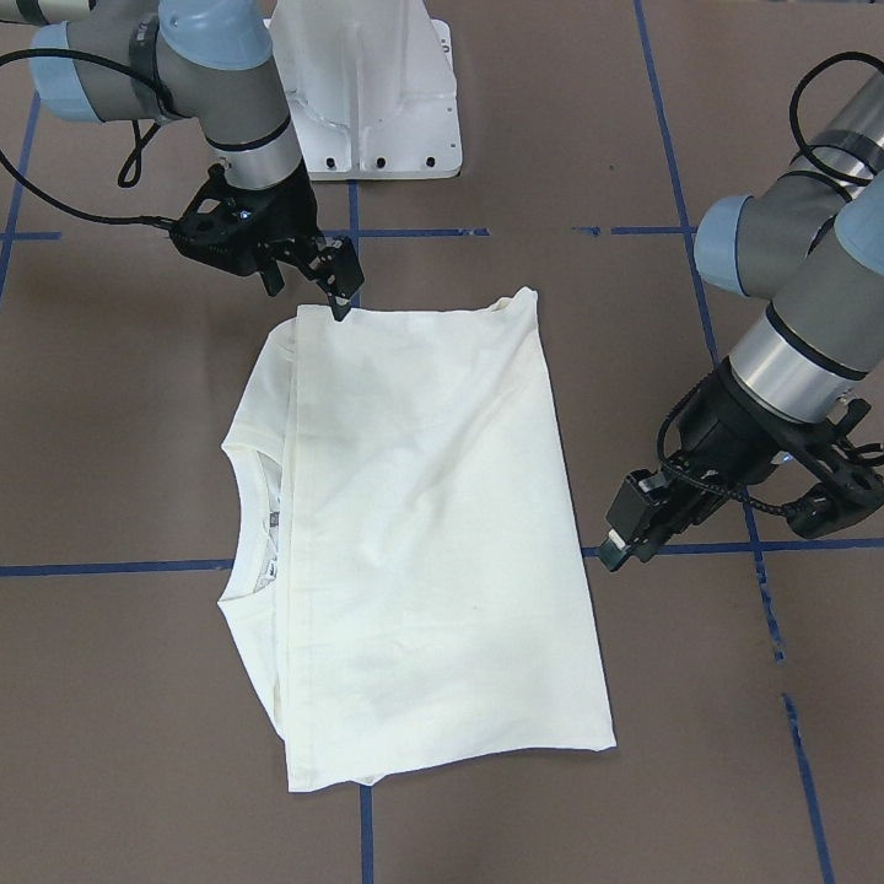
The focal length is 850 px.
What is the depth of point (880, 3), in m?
1.20
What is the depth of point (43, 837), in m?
0.72
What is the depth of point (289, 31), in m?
0.97
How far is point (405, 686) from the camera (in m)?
0.77
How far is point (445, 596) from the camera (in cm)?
81.3
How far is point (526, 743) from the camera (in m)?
0.76
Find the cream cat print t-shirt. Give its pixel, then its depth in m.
(409, 583), 0.815 m
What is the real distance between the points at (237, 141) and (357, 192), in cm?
34.6
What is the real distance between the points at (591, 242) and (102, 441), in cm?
59.9
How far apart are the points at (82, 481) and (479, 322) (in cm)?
44.6
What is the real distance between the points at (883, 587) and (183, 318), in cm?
78.3
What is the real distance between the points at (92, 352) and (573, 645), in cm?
58.9
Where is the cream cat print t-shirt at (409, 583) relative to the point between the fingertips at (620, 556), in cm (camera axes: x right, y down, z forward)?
-17.0, 4.3, 13.7
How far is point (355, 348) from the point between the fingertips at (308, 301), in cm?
7.1
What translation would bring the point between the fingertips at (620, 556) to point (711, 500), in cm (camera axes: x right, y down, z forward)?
5.3, -4.9, -5.6
